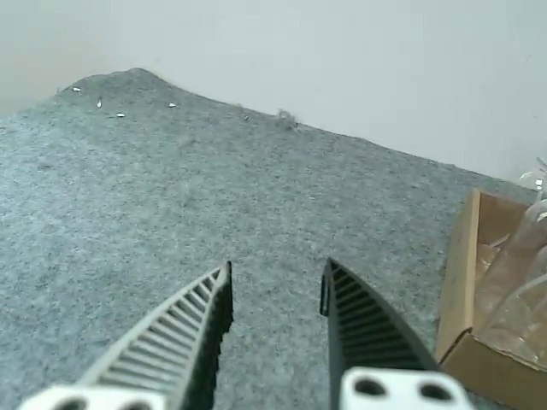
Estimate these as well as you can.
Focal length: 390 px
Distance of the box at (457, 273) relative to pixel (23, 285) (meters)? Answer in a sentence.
Between pixel (23, 285) and the box at (457, 273), the distance is 0.329 meters.
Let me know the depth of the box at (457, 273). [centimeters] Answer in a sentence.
The box at (457, 273) has a depth from the camera of 28.9 centimeters.
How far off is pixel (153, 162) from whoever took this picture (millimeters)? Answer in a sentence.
Looking through the camera, pixel (153, 162) is about 431 millimeters away.
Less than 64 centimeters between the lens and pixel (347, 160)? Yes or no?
yes
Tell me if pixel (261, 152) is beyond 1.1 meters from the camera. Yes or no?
no
